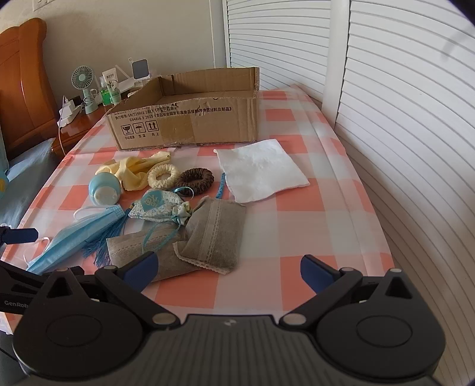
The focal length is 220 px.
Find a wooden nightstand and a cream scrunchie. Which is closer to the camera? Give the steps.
Wooden nightstand: at (77, 125), depth ≈ 66.9 cm
Cream scrunchie: at (163, 175), depth ≈ 30.0 cm
Comparison: 30.0 < 66.9
Closer: cream scrunchie
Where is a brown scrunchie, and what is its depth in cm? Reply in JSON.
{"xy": [196, 178], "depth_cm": 29.0}
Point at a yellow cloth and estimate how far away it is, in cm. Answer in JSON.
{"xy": [134, 169], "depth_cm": 29.3}
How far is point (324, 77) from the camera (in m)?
0.439
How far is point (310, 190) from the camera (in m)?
0.258
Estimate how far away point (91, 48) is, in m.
0.690
